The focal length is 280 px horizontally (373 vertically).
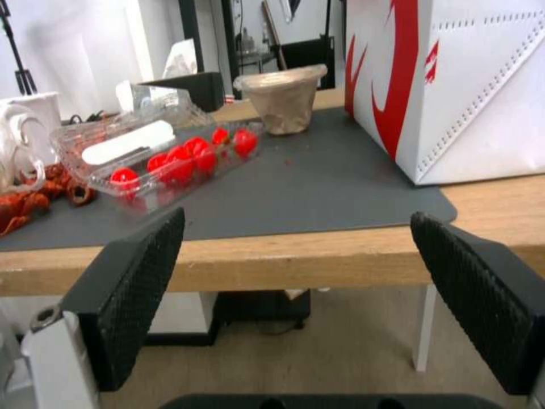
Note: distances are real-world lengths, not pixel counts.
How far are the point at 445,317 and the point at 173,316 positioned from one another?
1.155m

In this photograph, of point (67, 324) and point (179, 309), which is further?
point (179, 309)

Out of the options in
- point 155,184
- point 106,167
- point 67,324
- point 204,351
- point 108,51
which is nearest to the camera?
point 67,324

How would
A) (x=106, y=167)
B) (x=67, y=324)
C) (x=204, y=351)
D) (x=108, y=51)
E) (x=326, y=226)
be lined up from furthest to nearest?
(x=204, y=351)
(x=108, y=51)
(x=106, y=167)
(x=326, y=226)
(x=67, y=324)

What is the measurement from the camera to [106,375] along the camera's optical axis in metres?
0.071

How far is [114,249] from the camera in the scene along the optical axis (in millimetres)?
87

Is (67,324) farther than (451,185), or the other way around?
(451,185)

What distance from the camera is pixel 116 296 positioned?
73mm

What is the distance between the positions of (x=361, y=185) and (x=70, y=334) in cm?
24.3

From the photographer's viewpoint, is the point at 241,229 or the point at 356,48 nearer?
the point at 241,229

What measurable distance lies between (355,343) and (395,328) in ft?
0.602

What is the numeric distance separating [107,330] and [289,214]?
0.182 metres

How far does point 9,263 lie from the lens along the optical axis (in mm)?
245

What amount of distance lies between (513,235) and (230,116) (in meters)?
0.571

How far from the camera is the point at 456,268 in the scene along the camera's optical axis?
0.301ft

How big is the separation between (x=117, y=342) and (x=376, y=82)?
318 mm

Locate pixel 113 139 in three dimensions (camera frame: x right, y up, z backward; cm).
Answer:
(-22.1, 6.7, -37.8)

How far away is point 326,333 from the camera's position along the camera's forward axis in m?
1.140

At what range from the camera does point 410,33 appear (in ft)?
0.749

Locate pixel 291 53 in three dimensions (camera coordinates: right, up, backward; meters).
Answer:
(0.174, 1.075, -2.609)

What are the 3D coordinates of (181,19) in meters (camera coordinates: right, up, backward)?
(-0.327, 0.493, -0.971)

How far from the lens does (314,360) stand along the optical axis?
1.050 meters

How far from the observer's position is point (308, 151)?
0.366m
